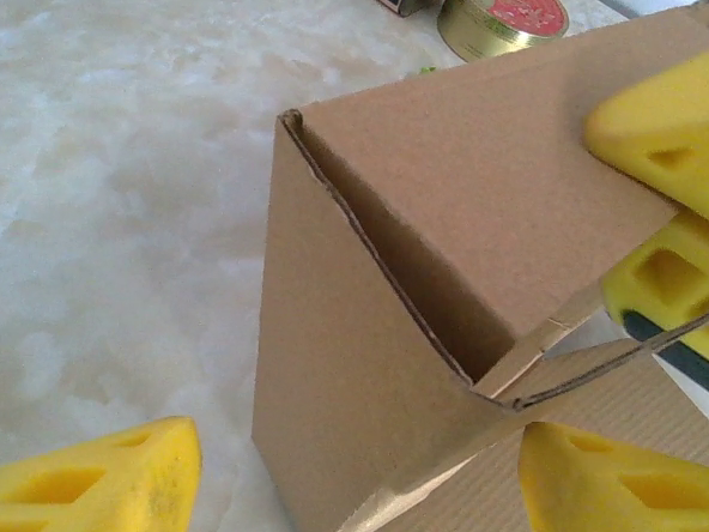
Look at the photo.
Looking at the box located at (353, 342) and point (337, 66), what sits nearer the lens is the box located at (353, 342).
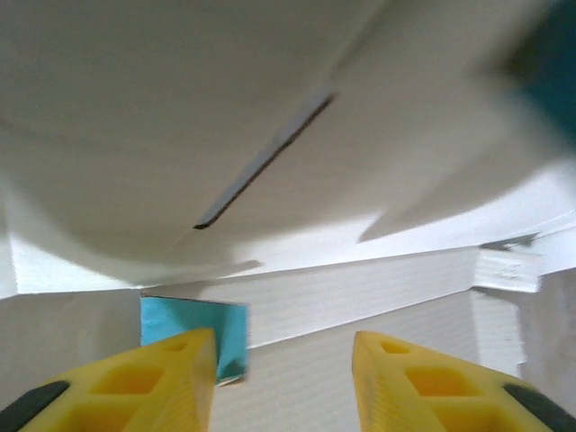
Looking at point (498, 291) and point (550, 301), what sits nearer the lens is point (498, 291).
